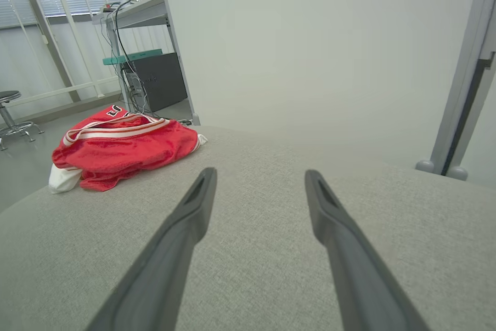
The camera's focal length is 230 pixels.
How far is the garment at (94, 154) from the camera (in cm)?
37.5
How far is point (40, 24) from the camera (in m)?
1.901
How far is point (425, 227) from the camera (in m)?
0.230
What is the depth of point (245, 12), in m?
0.700
